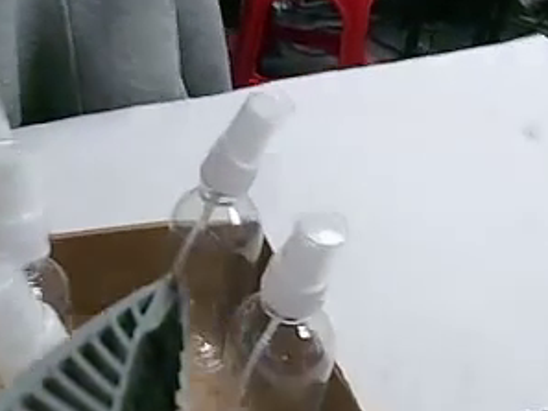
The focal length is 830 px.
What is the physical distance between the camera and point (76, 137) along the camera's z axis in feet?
1.784

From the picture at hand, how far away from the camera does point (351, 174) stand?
21.75 inches

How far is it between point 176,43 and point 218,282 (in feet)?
0.861

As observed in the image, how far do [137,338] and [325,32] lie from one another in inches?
64.67

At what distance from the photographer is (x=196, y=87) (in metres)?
0.632

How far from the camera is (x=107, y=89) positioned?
59.1 centimetres

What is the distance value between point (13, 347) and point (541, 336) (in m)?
0.313

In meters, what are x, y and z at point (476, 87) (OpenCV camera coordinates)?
(0.162, -0.095, 0.664)

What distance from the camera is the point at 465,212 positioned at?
536 mm

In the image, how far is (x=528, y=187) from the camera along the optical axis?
565mm

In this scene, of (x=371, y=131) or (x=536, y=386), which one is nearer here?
(x=536, y=386)

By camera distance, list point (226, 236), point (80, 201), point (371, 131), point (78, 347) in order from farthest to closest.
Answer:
point (371, 131)
point (80, 201)
point (226, 236)
point (78, 347)

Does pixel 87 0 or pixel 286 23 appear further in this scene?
pixel 286 23

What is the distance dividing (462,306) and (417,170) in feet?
0.406

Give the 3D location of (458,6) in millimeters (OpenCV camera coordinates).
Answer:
(435, -469, 1938)

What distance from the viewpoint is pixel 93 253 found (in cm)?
39.8

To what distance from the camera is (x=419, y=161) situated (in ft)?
1.885

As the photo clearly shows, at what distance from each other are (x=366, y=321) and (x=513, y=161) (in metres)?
0.203

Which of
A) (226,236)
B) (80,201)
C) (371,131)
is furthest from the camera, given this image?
(371,131)

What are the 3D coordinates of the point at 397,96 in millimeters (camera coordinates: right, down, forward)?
(95, -84, 637)

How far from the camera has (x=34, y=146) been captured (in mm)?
531

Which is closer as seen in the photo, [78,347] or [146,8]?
[78,347]

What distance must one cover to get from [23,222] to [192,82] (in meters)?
0.354
